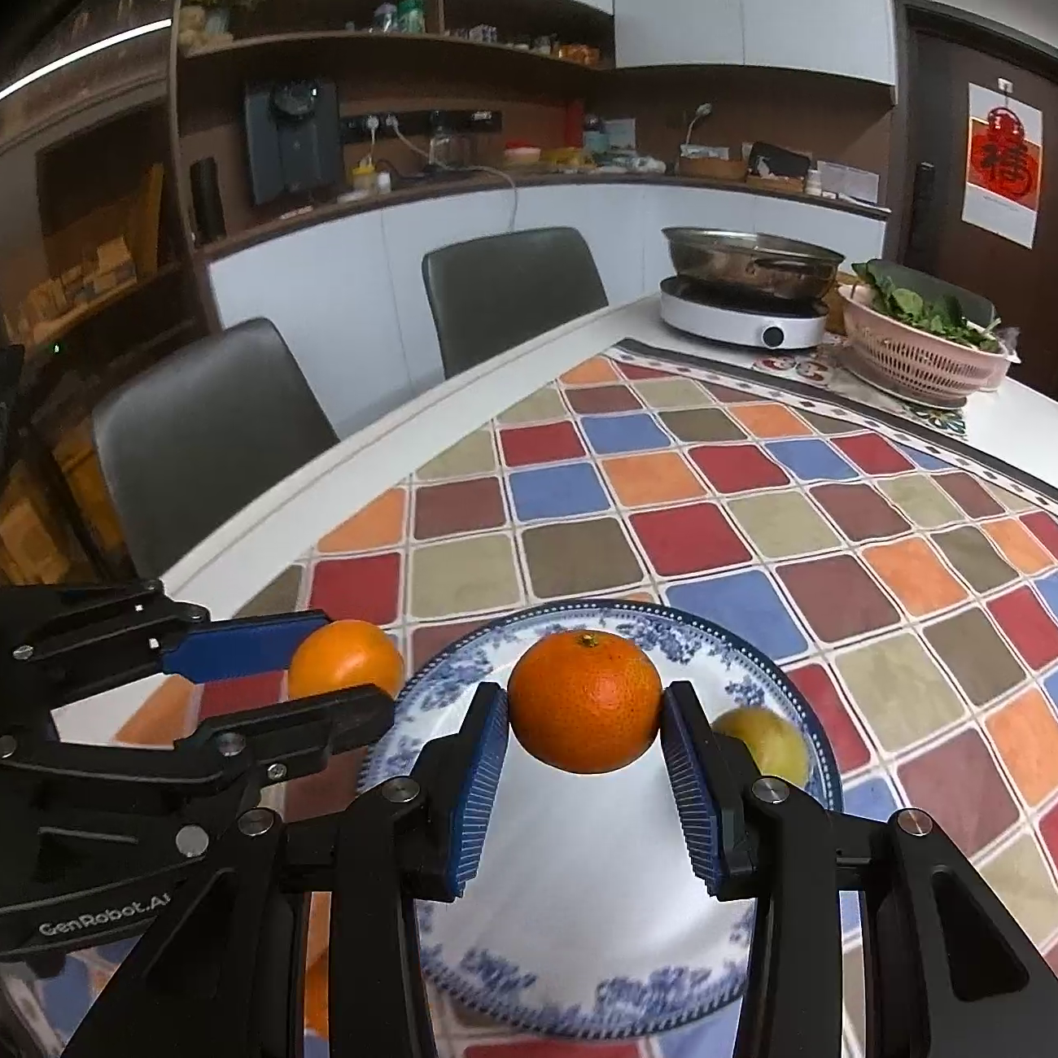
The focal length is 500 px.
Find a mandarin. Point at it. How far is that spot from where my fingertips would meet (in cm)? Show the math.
Where the fingertips would meet: pixel (588, 699), depth ~ 12.9 cm
Mandarin: pixel (587, 702), depth ~ 11.2 cm
Ahead = object depth - fingertip depth = 11.2 - 12.9 = -1.7 cm
Right of the fingertips ~ 0.0 cm
Down from the fingertips ~ -0.4 cm
Total distance = sqrt(ahead**2 + right**2 + down**2) = sqrt((-1.7)**2 + 0.0**2 + (-0.4)**2) = 1.7 cm
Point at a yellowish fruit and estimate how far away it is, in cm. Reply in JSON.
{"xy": [768, 743], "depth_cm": 17.5}
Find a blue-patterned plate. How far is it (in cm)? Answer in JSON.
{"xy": [789, 692], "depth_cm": 22.7}
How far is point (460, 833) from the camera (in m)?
0.072
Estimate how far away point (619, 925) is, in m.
0.162
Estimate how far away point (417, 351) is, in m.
1.037
